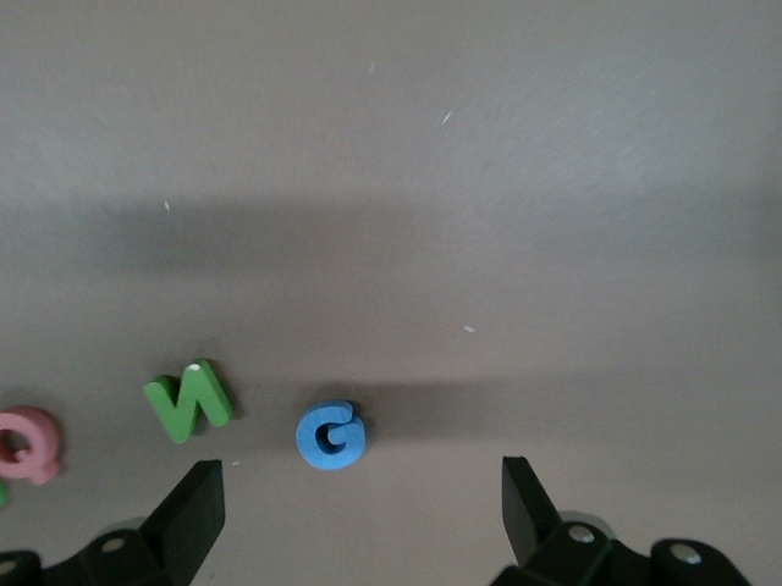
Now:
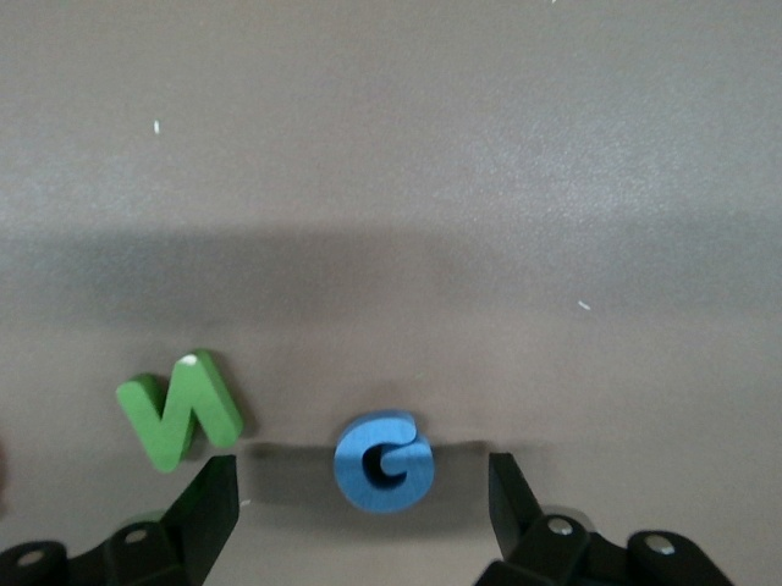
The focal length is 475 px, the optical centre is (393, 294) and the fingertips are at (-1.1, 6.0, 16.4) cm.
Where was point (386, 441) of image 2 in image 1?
[331, 422]
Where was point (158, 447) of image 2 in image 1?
[173, 426]
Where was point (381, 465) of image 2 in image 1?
[328, 438]
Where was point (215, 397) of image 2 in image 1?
[213, 392]
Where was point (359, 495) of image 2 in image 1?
[314, 457]
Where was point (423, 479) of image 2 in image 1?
[357, 446]
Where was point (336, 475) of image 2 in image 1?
[297, 444]
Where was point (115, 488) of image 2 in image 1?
[143, 454]
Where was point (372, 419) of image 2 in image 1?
[321, 407]
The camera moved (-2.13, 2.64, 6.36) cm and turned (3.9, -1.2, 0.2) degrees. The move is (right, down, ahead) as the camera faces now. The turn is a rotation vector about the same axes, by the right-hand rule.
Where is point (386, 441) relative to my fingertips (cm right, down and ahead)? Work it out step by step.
In image 1: (331, 422)
Lens distortion: small
Corrected for the turn = (331, 422) rotated by (-3.9, 1.2, -0.2) degrees = (340, 457)
Shift in x = 340 - 386 = -46 px
Pixels from centre = 340 - 393 = -53 px
Depth = (focal length × move right - pixels from centre × move ahead) / shift = (475 × (-2.13) - (-53) × 6.36) / (-46) = (-1011.75 - (-337.08)) / (-46) = -674.67 / (-46) = 14.7 cm
Right of the camera = (x - centre x) × depth / focal length = (386 - 393) × 14.7 / 475 = -0.2 cm
Down from the camera = (y - centre y) × depth / focal length = (441 - 294) × 14.7 / 475 = 4.5 cm
Offset = (right, down, depth) - fingertips = (-0.2, 4.5, 14.7) - (-1.1, 6.0, 16.4) = (0.9, -1.5, -1.7) cm
Is that point where the fingertips would close? maybe
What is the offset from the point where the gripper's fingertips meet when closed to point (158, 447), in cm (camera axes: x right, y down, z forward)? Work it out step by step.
In image 1: (173, 426)
Lens distortion: small
Corrected for the turn = (173, 426) rotated by (-3.9, 1.2, -0.2) degrees = (181, 461)
Shift in x = 181 - 158 = 23 px
Pixels from centre = 181 - 393 = -212 px
Depth = (focal length × move right - pixels from centre × move ahead) / shift = (475 × (-2.13) - (-212) × 6.36) / 23 = (-1011.75 - (-1348.32)) / 23 = 336.57 / 23 = 14.6 cm
Right of the camera = (x - centre x) × depth / focal length = (158 - 393) × 14.6 / 475 = -7.2 cm
Down from the camera = (y - centre y) × depth / focal length = (447 - 294) × 14.6 / 475 = 4.7 cm
Offset = (right, down, depth) - fingertips = (-7.2, 4.7, 14.6) - (-1.1, 6.0, 16.4) = (-6.1, -1.3, -1.8) cm
Is that point where the fingertips would close? no
